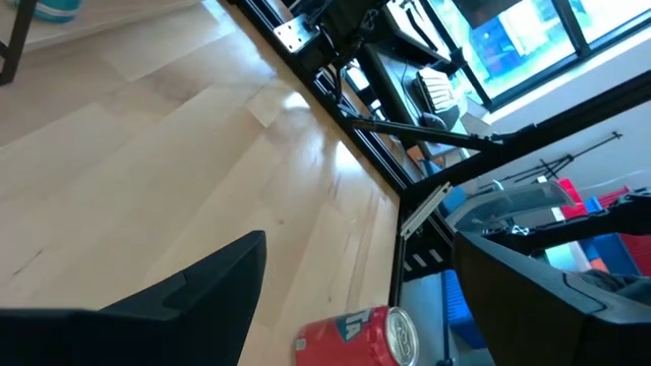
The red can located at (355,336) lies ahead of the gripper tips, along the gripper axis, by 14.6 cm.
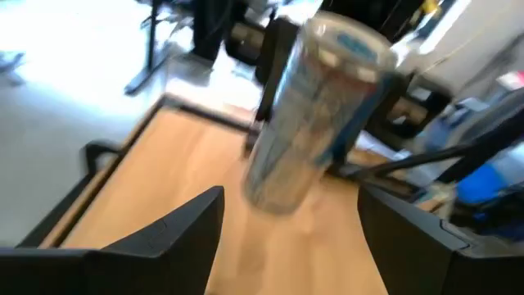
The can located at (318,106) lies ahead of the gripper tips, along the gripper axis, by 3.2 cm.
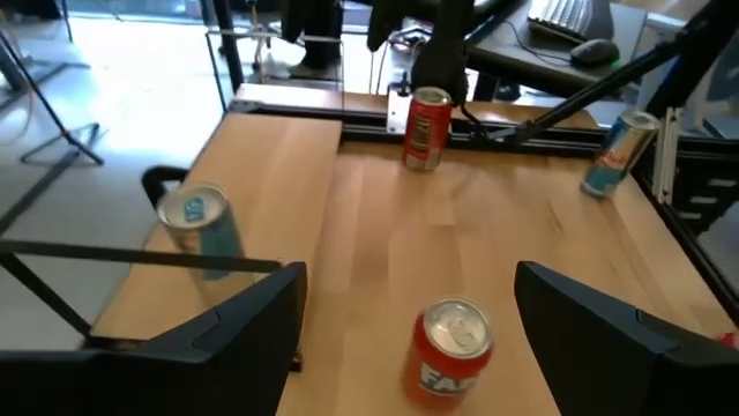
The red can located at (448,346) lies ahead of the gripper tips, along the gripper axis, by 13.5 cm.
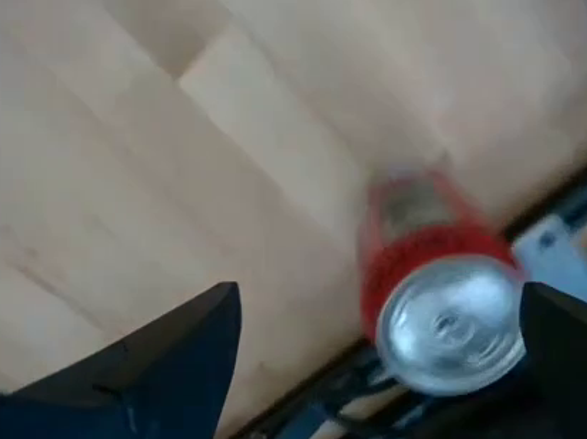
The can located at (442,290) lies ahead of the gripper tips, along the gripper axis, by 4.4 cm.
